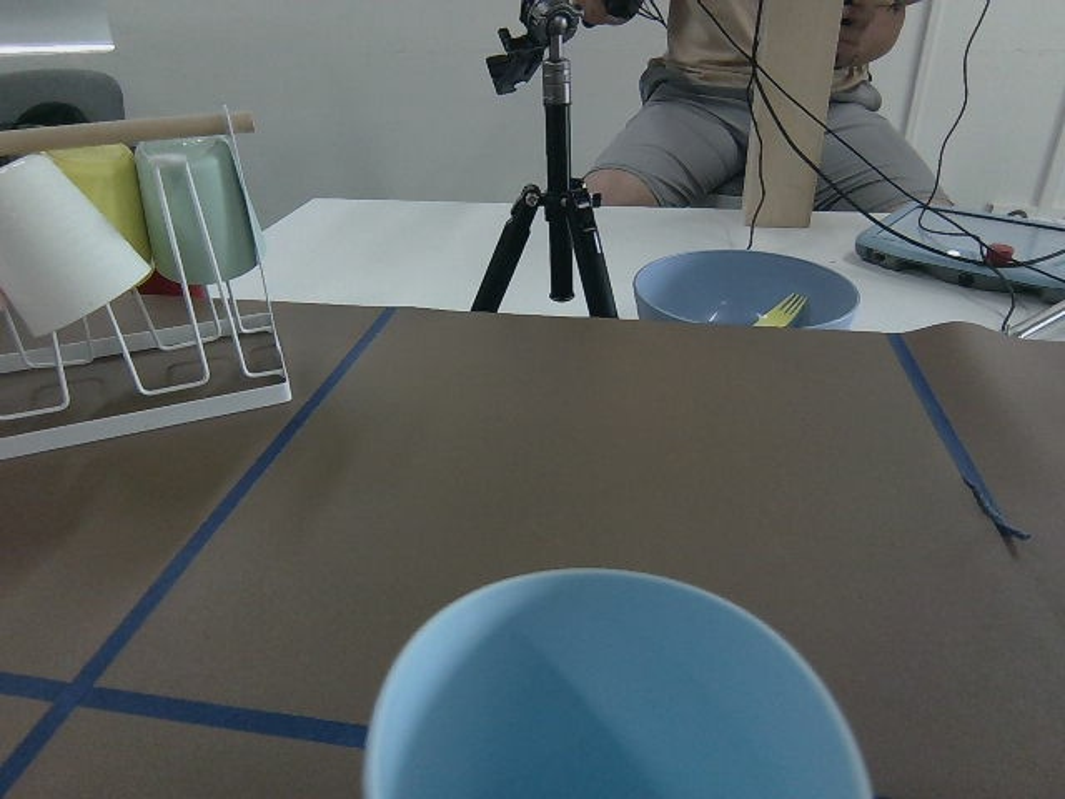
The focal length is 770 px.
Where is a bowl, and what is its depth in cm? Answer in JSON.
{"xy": [711, 287], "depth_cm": 76.9}
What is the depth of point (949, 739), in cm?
28.9
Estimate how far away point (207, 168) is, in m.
0.480
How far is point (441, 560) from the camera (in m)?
0.380
